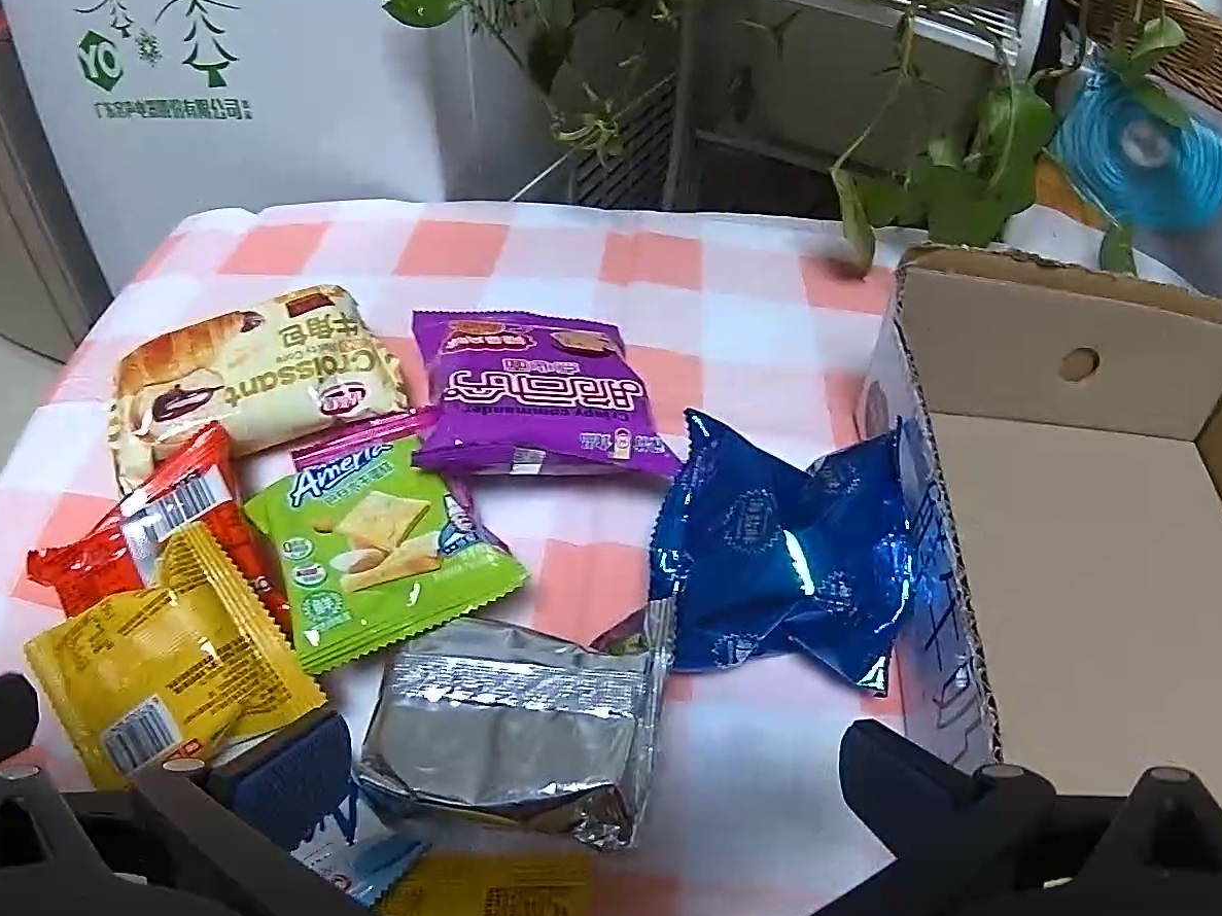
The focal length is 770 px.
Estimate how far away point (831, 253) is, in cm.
39.8
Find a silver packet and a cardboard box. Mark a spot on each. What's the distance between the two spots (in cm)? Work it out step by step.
Silver packet: at (515, 726), depth ≈ 19.7 cm
Cardboard box: at (1132, 561), depth ≈ 25.1 cm
Gap across the image ≈ 23.9 cm
Depth gap = 25.1 - 19.7 = 5.4 cm
Straight-line distance = √(gap across the image² + depth gap²) = √(23.9² + 5.4²) = 24.5 cm
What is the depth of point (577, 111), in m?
0.347
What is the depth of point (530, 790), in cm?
19.0
